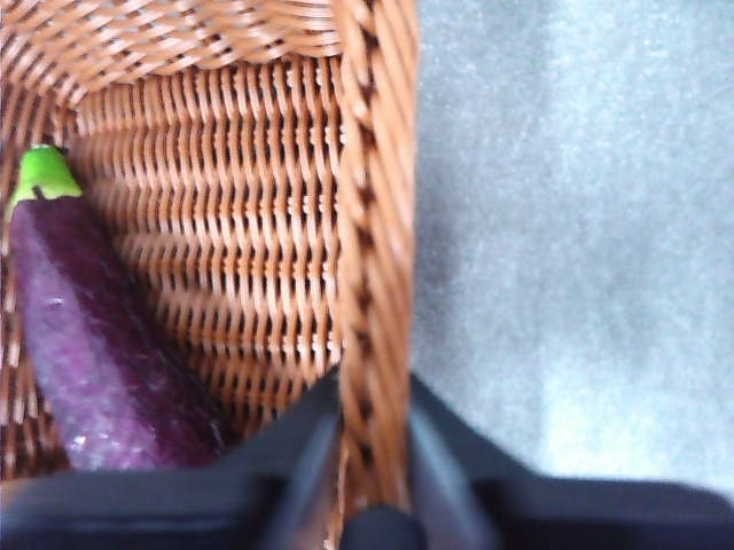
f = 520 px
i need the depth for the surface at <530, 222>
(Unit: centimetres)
15.1 cm
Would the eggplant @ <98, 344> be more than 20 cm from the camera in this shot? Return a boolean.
false
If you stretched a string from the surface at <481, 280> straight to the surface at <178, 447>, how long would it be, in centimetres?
9.7 cm
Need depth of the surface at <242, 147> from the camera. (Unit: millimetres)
173 mm
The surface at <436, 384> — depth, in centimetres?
16.2 cm
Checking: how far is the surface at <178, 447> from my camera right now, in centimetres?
13.7 cm
